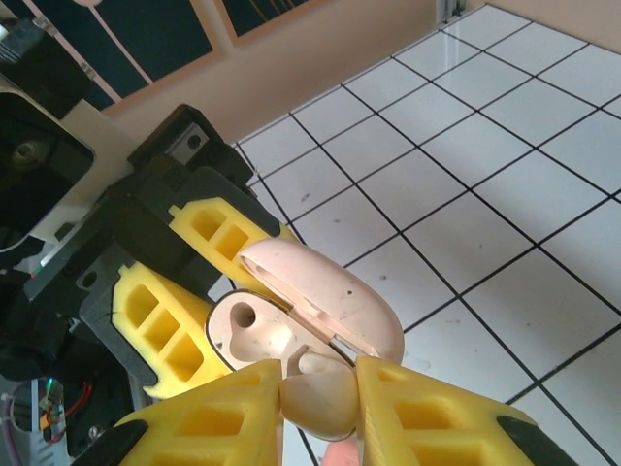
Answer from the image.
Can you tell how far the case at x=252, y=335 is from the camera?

0.112 metres.

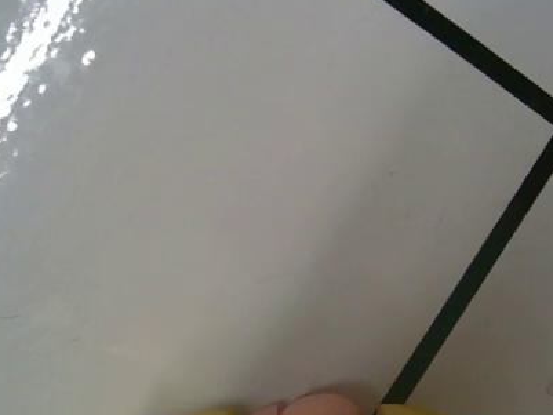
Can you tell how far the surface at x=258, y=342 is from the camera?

0.093 metres.

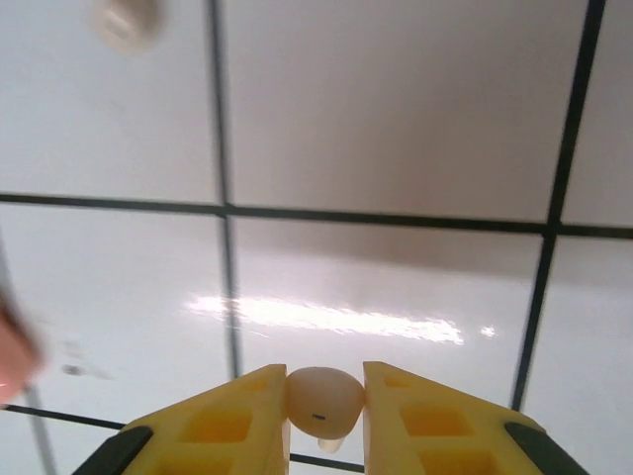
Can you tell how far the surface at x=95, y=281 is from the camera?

0.149 metres.

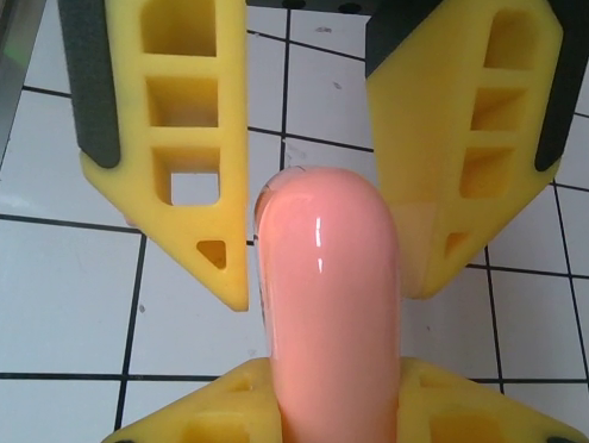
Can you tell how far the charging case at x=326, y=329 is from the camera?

0.068 metres.

